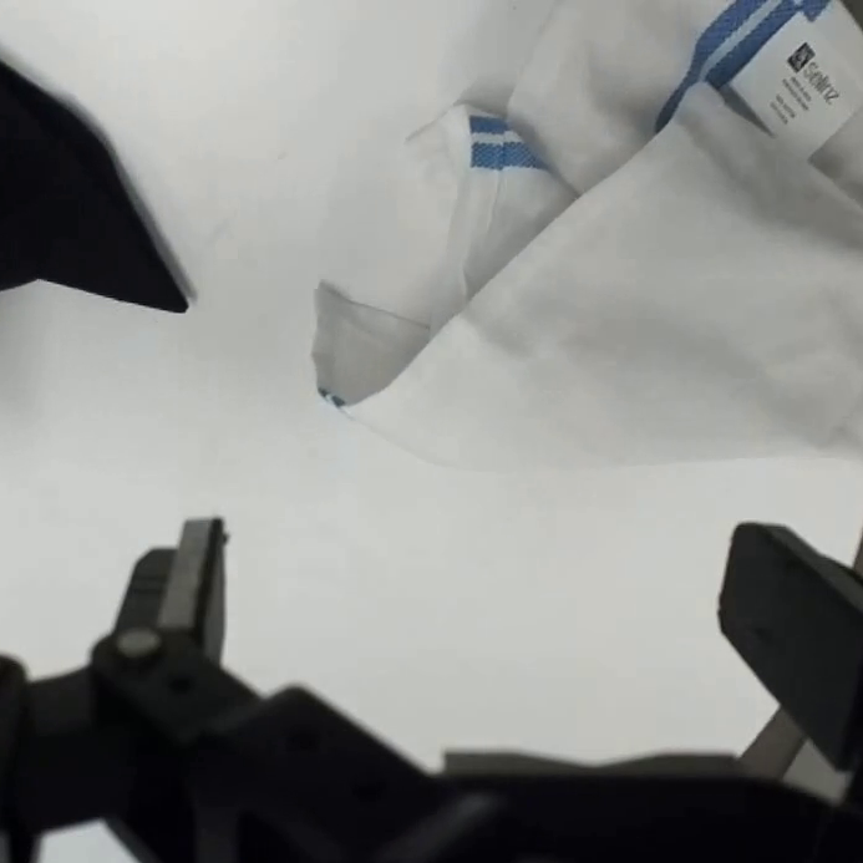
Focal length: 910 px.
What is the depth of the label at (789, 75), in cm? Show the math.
Physical size: about 5.0 cm
Edge pixels: (761, 47), (841, 128)
Apparent size = sqrt((841 - 761)^2 + (128 - 47)^2) = 114 px
Distance from the camera = focal length * physical size / apparent size = 910 * 5.0 / 114 = 39.9 cm
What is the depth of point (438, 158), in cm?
42.7
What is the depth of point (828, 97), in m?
0.39
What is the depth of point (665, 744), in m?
0.62
